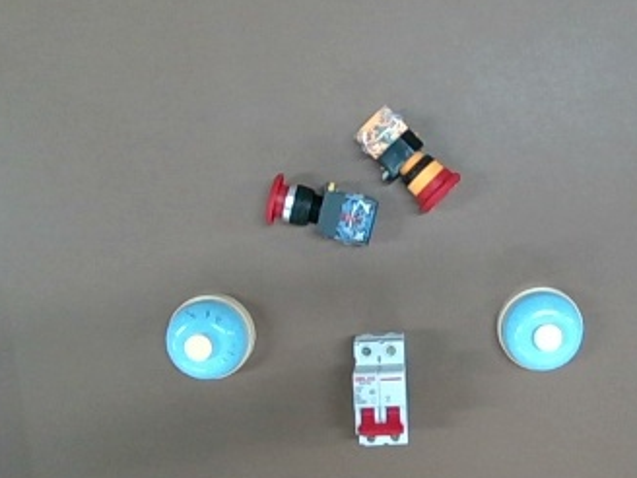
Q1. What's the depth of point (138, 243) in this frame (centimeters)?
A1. 59.1 cm

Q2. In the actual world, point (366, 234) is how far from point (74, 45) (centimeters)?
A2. 25.7 cm

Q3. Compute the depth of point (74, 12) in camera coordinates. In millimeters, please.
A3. 582 mm

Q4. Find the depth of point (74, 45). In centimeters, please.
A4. 58.4 cm

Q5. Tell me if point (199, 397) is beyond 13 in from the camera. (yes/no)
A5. yes

